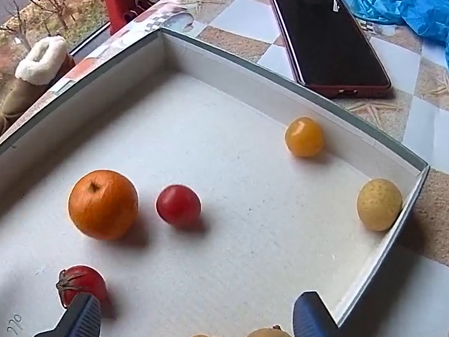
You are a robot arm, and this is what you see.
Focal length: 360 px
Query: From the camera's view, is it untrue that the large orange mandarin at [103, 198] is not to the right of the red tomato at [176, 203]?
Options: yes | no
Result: no
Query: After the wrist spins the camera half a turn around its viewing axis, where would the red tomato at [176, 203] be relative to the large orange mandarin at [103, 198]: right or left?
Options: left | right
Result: left
